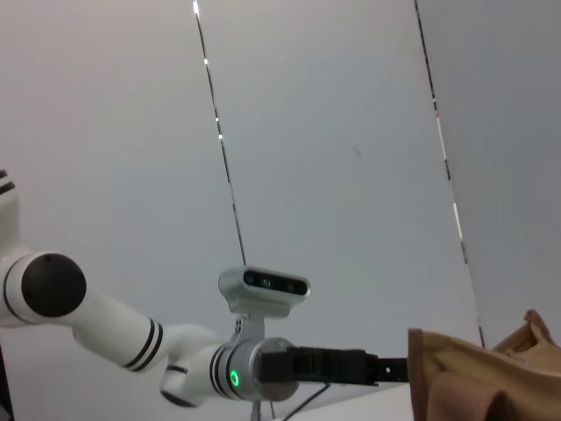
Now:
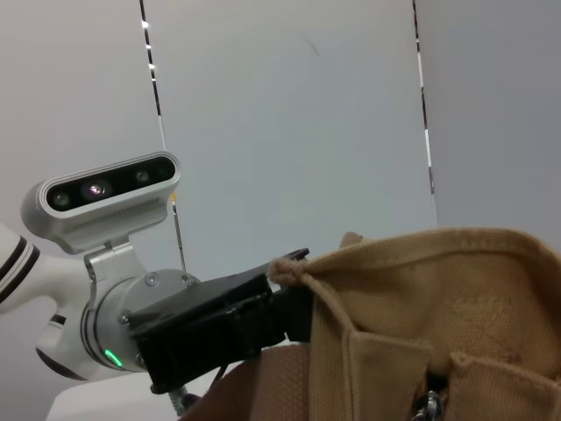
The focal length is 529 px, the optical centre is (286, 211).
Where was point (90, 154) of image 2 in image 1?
[183, 251]
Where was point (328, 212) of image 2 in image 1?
[377, 285]
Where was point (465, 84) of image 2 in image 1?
[485, 174]
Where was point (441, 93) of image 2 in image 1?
[465, 180]
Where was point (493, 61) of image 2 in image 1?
[506, 156]
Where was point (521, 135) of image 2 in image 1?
[536, 215]
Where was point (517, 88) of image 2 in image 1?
[528, 178]
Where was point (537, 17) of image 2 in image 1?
[537, 123]
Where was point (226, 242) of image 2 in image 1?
[293, 316]
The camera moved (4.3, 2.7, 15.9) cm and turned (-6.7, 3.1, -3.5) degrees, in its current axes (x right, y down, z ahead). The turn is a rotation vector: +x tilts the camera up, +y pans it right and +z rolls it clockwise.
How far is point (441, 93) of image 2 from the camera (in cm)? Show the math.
In image 1: (465, 180)
Lens distortion: small
With the camera's turn undone = (465, 180) rotated by (6.7, -3.1, 3.5) degrees = (439, 128)
Disparity in y = 128 - 93 = 35 px
Pixels from centre = 128 - 211 = -83 px
Depth = (focal length * move down - pixels from centre * move ahead) / disparity = (529 * 2.7 - (-83) * 15.9) / 35 = (1428.3 - (-1319.7)) / 35 = 2748 / 35 = 78.5 cm
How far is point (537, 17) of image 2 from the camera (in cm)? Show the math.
In image 1: (537, 123)
Lens distortion: small
With the camera's turn undone = (537, 123) rotated by (6.7, -3.1, 3.5) degrees = (515, 76)
Disparity in y = 76 - 17 = 59 px
Pixels from centre = 76 - 211 = -135 px
Depth = (focal length * move down - pixels from centre * move ahead) / disparity = (529 * 2.7 - (-135) * 15.9) / 59 = (1428.3 - (-2146.5)) / 59 = 3574.8 / 59 = 60.6 cm
